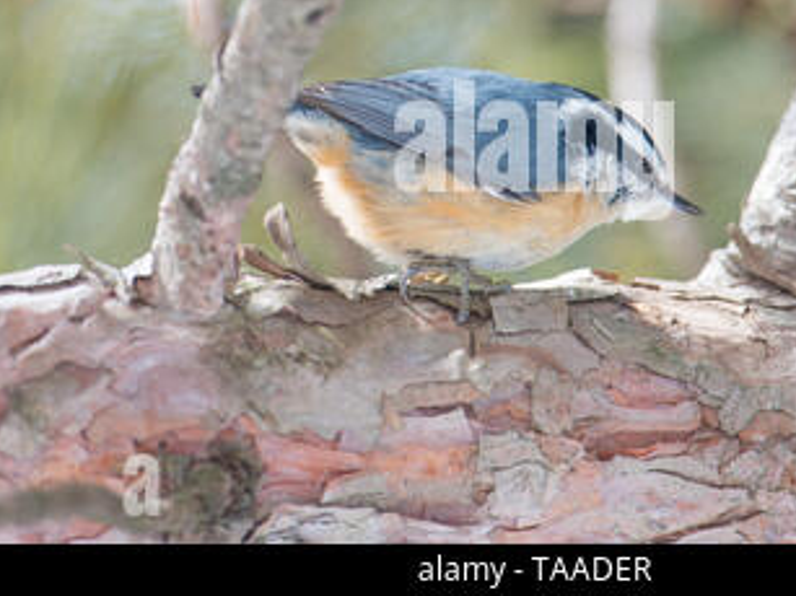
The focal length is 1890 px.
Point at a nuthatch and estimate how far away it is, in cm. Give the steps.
Pixel: (473, 167)
Opposite edges: (296, 146), (696, 208)
Size in the image = √((696 - 296)² + (208 - 146)²) = 405 px
Actual size ≈ 9.7 cm
Distance from the camera = focal length × actual size / size in the image = 1890 × 9.7 / 405 = 45.3 cm
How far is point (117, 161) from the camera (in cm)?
47.1
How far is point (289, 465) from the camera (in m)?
0.38
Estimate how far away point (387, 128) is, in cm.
45.0
